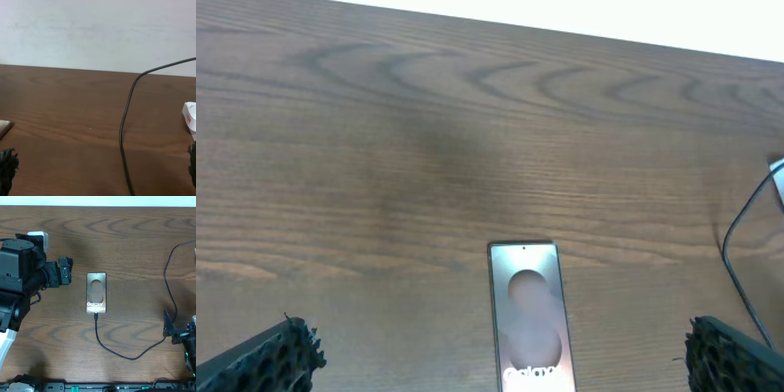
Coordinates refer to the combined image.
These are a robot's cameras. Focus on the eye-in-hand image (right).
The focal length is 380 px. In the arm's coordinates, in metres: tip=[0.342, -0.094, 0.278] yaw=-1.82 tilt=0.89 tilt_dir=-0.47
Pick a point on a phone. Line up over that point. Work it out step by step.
Phone: at (530, 330)
Going straight down, the gripper lands at: (412, 359)
Gap right in the picture ≈ 0.114 m
Gap up in the picture ≈ 0.028 m
Picture right, in the arm's axes = (cos(yaw), sin(yaw)) = (cos(-1.82), sin(-1.82)) = (-0.247, -0.969)
Picture up, in the arm's axes = (-sin(yaw), cos(yaw)) = (0.969, -0.247)
Move = gap right × picture right + gap up × picture up = 0.114 × (-0.247, -0.969) + 0.028 × (0.969, -0.247) = (-0.001, -0.117) m
Goal = tip + move = (0.342, -0.094) + (-0.001, -0.117) = (0.341, -0.211) m
Length of the move = √((-0.001)² + (-0.117)²) = 0.117 m
Lined up already (within 0.02 m)? 0.117 ≥ 0.02, so no
